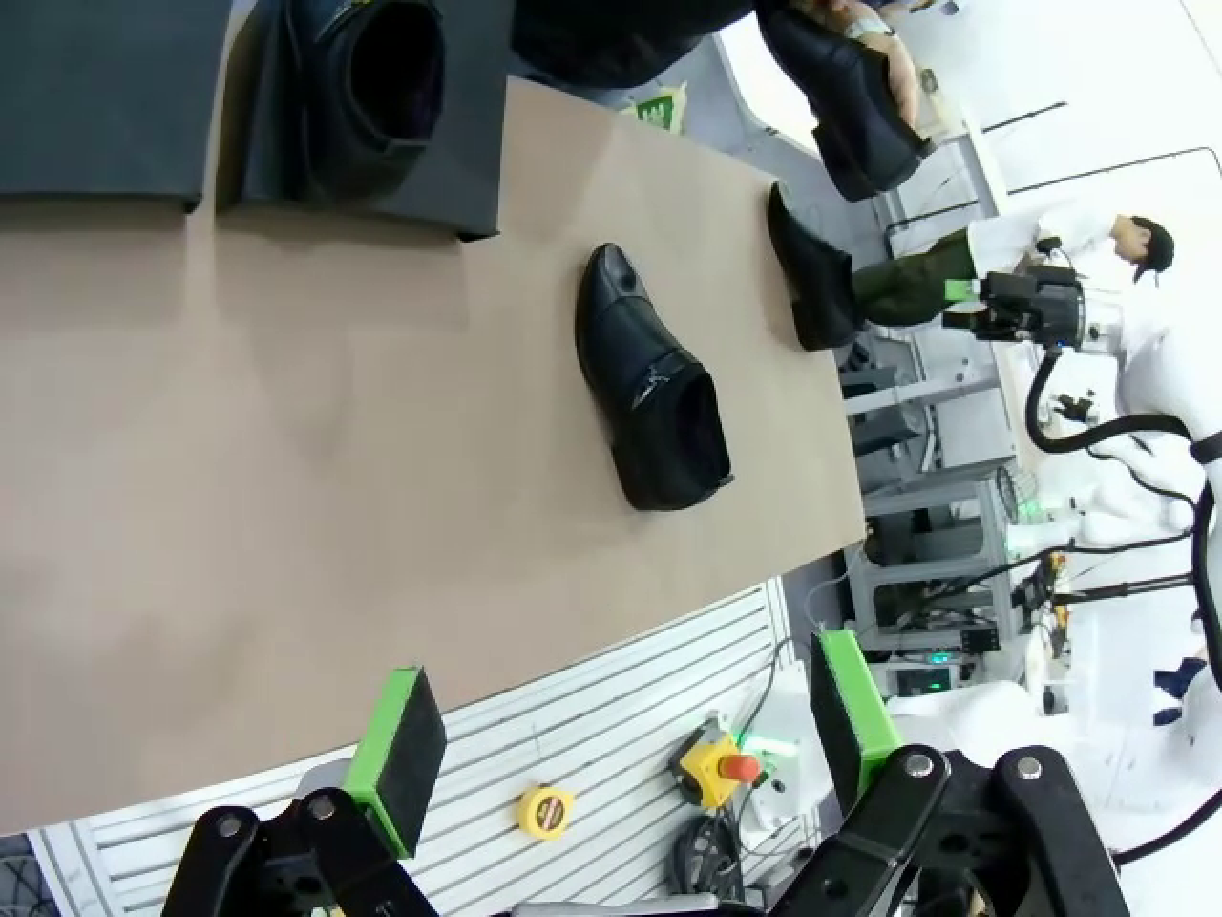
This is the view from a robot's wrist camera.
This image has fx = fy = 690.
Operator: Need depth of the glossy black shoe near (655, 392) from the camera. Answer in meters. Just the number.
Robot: 0.619
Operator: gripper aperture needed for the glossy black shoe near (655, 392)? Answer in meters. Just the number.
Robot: 0.101
